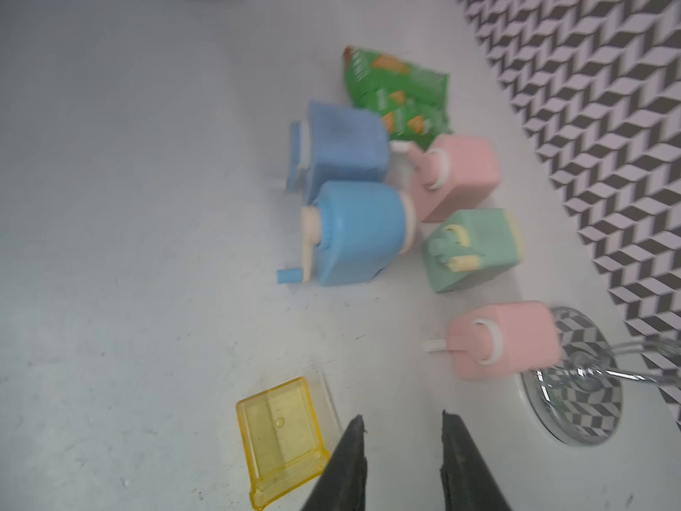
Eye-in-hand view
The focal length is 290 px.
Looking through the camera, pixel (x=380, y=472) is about 23 centimetres away.
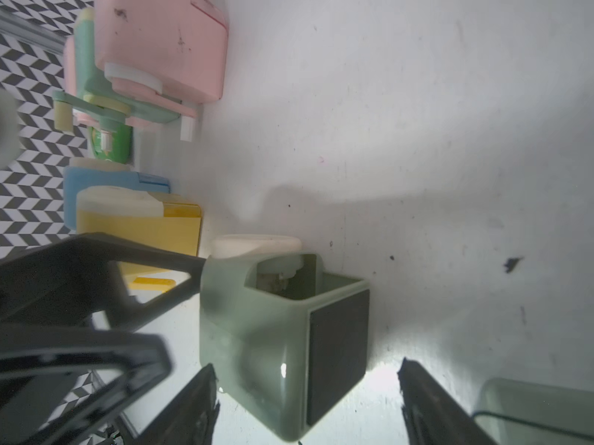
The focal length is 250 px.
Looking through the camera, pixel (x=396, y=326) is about 11 centimetres away.
